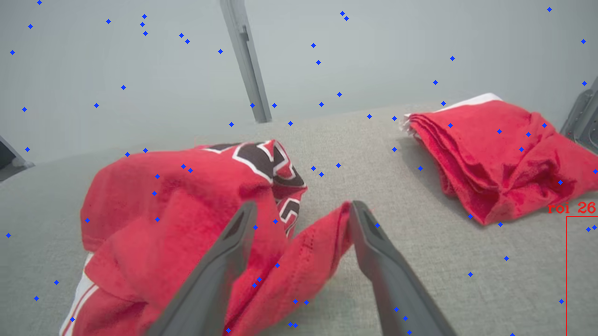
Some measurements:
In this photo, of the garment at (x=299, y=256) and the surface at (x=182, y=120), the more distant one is the surface at (x=182, y=120).
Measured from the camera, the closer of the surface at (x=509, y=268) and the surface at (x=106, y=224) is the surface at (x=509, y=268).
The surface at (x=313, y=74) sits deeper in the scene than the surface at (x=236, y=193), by 52.4 cm.
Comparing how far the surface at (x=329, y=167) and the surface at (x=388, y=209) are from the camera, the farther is the surface at (x=329, y=167).
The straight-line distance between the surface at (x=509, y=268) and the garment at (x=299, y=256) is 15.9 cm.
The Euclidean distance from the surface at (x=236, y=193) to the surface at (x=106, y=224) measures 16.3 cm.
